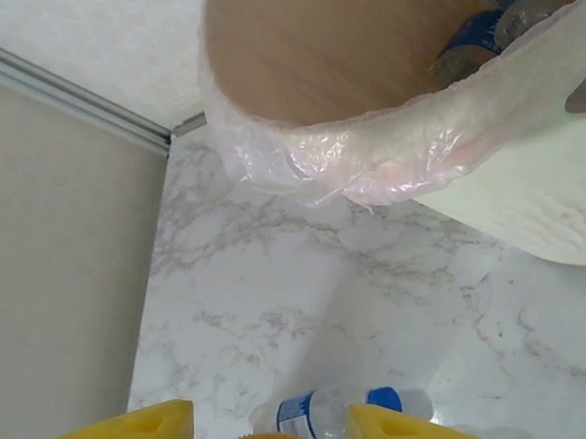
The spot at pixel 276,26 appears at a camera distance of 323 mm.
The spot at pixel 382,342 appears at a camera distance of 491 mm.
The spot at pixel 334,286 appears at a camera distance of 554 mm.
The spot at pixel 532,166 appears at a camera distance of 203 mm.
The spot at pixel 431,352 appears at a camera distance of 455 mm.
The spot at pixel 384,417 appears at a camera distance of 83 mm.
